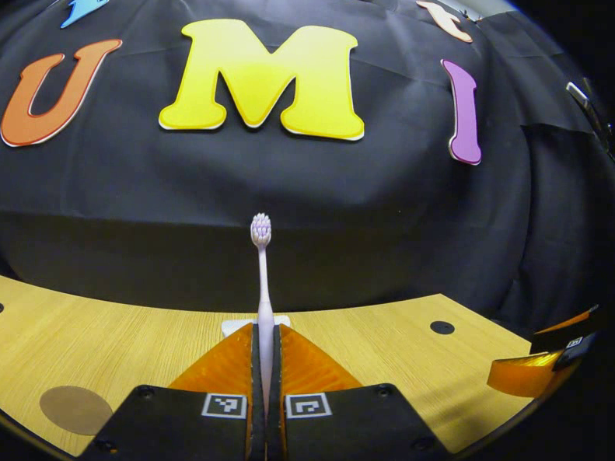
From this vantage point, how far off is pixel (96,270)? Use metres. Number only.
0.31
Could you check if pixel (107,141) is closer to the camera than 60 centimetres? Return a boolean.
True
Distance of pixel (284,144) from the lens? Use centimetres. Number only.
39
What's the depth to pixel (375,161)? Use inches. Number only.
17
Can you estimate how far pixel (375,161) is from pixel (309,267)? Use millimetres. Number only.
250
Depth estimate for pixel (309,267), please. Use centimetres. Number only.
44
